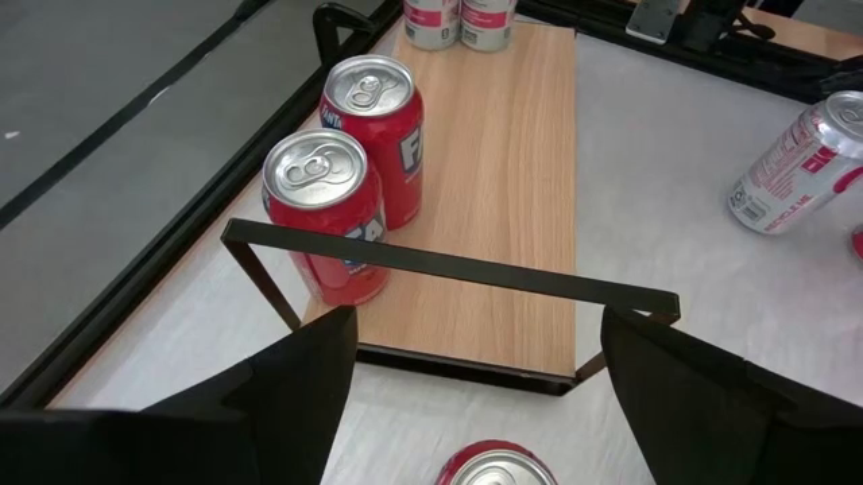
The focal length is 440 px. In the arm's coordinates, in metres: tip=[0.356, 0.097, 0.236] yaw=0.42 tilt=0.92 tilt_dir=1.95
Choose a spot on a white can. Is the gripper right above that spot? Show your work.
White can: at (433, 20)
Spot straight below the gripper: (436, 455)
Error right in the image ~ -0.006 m
Error up in the image ~ 0.386 m
Image right, in the arm's axes = (cos(yaw), sin(yaw)) = (cos(0.42), sin(0.42)) = (0.913, 0.408)
Image up, in the arm's axes = (-sin(yaw), cos(yaw)) = (-0.408, 0.913)
Move = error right * image right + error up * image up = -0.006 * (0.913, 0.408) + 0.386 * (-0.408, 0.913) = (-0.163, 0.350) m
New position = tip + move = (0.356, 0.097) + (-0.163, 0.350) = (0.193, 0.447) m
Length of the move = sqrt((-0.163)**2 + 0.350**2) = 0.386 m
Lined up (within 0.02 m)? 0.386 >= 0.02, so no
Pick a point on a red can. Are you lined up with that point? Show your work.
Red can: at (370, 101)
Spot straight below the gripper: (436, 455)
Error right in the image ~ -0.045 m
Error up in the image ~ 0.165 m
Image right, in the arm's axes = (cos(yaw), sin(yaw)) = (cos(0.42), sin(0.42)) = (0.913, 0.408)
Image up, in the arm's axes = (-sin(yaw), cos(yaw)) = (-0.408, 0.913)
Move = error right * image right + error up * image up = -0.045 * (0.913, 0.408) + 0.165 * (-0.408, 0.913) = (-0.108, 0.132) m
New position = tip + move = (0.356, 0.097) + (-0.108, 0.132) = (0.248, 0.229) m
Length of the move = sqrt((-0.108)**2 + 0.132**2) = 0.171 m
Lined up (within 0.02 m)? 0.171 >= 0.02, so no
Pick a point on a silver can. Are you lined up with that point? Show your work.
Silver can: at (807, 169)
Spot straight below the gripper: (436, 455)
Error right in the image ~ 0.294 m
Error up in the image ~ 0.196 m
Image right, in the arm's axes = (cos(yaw), sin(yaw)) = (cos(0.42), sin(0.42)) = (0.913, 0.408)
Image up, in the arm's axes = (-sin(yaw), cos(yaw)) = (-0.408, 0.913)
Move = error right * image right + error up * image up = 0.294 * (0.913, 0.408) + 0.196 * (-0.408, 0.913) = (0.188, 0.299) m
New position = tip + move = (0.356, 0.097) + (0.188, 0.299) = (0.544, 0.396) m
Length of the move = sqrt(0.188**2 + 0.299**2) = 0.353 m
Lined up (within 0.02 m)? 0.353 >= 0.02, so no
